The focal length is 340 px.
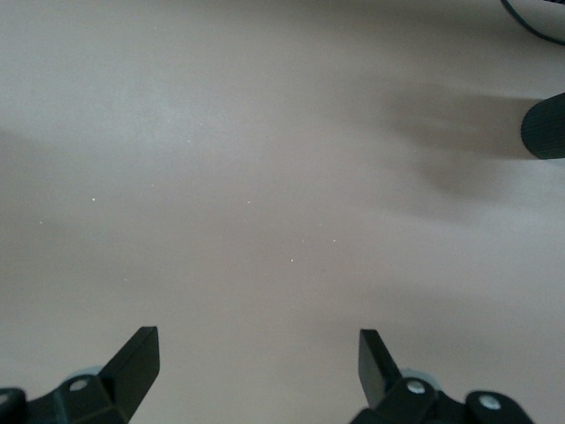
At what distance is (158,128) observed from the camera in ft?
1.86

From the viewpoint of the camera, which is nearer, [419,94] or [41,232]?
[419,94]

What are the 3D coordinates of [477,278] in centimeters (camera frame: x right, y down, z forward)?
(32.2, 10.9, 56.8)

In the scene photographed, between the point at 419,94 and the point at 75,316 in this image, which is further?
the point at 75,316

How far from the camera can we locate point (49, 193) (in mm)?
582

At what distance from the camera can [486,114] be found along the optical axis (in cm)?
54.6

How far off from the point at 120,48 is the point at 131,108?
9.9 cm

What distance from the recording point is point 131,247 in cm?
58.4

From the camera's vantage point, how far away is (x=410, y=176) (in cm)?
55.8

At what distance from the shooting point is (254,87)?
556mm

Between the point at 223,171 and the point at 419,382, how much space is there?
499mm

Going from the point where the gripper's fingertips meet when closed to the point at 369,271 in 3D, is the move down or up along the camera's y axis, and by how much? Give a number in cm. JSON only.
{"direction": "down", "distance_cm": 3.8}

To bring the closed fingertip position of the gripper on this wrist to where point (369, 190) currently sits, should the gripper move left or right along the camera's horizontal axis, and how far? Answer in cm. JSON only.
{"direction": "right", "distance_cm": 15.0}

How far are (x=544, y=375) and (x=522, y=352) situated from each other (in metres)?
0.06

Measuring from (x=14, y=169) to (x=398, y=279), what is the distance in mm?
681

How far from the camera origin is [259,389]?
59.7 cm

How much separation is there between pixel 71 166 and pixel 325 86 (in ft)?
1.47

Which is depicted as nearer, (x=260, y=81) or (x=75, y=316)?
(x=260, y=81)

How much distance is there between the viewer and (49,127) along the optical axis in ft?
1.88

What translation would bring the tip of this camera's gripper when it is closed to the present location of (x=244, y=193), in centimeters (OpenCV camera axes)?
(-5.7, -9.2, 40.6)

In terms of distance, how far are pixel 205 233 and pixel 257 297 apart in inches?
5.50

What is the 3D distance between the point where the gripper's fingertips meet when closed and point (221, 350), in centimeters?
47.6

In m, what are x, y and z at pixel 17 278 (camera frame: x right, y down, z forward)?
(-0.471, 0.115, 0.596)

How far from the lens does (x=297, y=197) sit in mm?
567

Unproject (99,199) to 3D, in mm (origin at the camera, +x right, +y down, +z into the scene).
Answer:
(-316, -24, 579)
